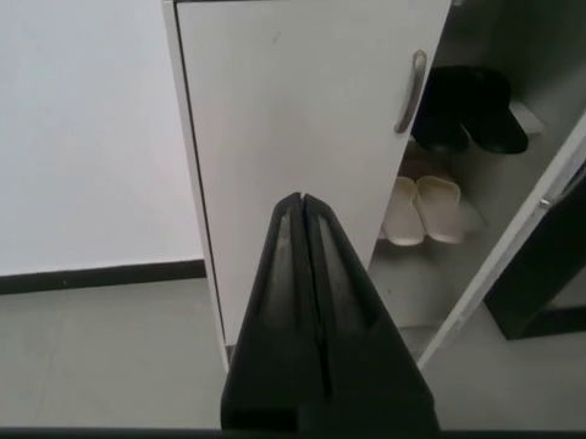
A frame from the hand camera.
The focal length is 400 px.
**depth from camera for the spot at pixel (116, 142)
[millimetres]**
Approximately 680 millimetres

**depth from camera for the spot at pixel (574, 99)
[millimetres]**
Approximately 510 millimetres

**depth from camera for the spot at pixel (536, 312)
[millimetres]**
Approximately 808 millimetres

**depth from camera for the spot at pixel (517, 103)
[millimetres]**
Approximately 600 millimetres

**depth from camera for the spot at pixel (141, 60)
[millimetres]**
Approximately 592 millimetres

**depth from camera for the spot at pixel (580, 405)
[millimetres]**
Approximately 856 millimetres

